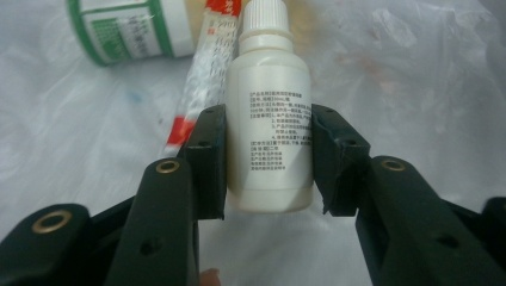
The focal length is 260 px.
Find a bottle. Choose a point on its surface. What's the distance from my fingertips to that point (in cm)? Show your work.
Where the fingertips would meet: at (264, 131), depth: about 10.8 cm
Bottle: at (267, 97), depth: about 9.4 cm
Ahead = object depth - fingertip depth = 9.4 - 10.8 = -1.4 cm
Right of the fingertips: about 0.1 cm
Down from the fingertips: about -1.2 cm
Distance = sqrt(ahead^2 + right^2 + down^2) = sqrt((-1.4)^2 + 0.1^2 + (-1.2)^2) = 1.8 cm
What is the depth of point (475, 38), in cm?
19.1
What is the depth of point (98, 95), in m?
0.14
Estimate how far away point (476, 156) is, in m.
0.15
